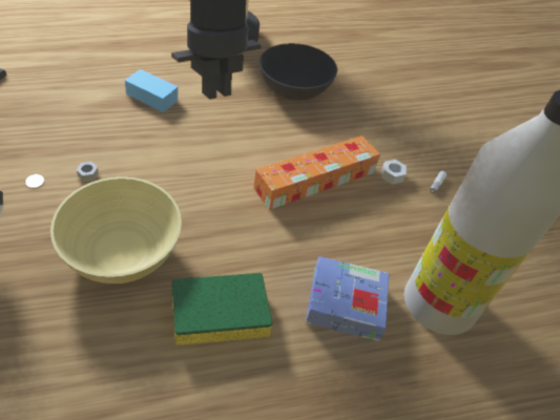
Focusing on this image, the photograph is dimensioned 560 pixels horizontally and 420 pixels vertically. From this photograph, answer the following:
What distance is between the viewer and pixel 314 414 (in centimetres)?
57.9

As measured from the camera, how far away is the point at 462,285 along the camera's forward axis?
593mm

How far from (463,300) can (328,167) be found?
0.260 m

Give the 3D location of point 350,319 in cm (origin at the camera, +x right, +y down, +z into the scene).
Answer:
(7.8, 12.3, 62.5)

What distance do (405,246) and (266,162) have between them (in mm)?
234

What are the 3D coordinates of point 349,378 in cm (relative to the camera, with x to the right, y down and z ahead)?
(7.5, 18.5, 61.1)

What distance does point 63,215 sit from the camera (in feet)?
2.107

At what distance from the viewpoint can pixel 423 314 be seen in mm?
657

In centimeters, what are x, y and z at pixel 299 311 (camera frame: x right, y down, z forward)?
(2.3, 12.1, 65.8)

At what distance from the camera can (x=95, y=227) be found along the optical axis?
0.682 m

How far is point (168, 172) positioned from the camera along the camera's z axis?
778mm

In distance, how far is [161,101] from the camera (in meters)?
0.849

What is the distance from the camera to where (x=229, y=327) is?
1.960 feet

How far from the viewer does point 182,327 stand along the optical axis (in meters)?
0.589
